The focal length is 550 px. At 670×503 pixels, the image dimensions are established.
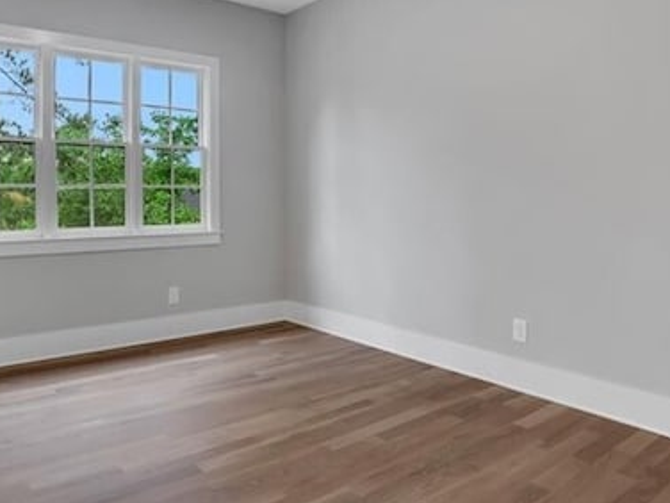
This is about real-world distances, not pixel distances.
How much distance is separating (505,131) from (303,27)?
2.17m

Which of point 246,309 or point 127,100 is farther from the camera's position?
point 246,309

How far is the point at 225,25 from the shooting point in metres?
4.39

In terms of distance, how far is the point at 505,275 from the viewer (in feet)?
11.2

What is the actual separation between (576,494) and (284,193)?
3.31 m

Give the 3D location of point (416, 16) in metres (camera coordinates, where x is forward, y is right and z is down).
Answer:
(3.76, 0.55, -1.62)

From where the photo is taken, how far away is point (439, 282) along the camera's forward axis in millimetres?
3772

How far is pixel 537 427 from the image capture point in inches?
114

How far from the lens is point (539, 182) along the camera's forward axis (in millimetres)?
3227

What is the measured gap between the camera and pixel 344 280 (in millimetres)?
4465

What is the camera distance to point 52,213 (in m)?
3.61

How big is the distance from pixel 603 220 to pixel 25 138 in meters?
3.53

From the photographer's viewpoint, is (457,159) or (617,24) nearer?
(617,24)

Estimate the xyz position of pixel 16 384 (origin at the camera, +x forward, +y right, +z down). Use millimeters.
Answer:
(3161, -1899, 791)

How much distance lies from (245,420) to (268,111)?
2.85 metres

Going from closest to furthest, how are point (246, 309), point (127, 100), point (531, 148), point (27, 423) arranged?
1. point (27, 423)
2. point (531, 148)
3. point (127, 100)
4. point (246, 309)

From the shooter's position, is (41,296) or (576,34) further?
(41,296)

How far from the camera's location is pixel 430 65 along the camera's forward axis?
12.2ft

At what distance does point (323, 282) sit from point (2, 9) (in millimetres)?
3092

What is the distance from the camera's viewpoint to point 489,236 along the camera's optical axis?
3482mm

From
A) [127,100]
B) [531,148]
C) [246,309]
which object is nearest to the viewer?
[531,148]

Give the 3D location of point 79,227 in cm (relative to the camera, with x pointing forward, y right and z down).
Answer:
(378, -185, -17)

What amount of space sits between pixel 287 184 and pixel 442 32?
191cm
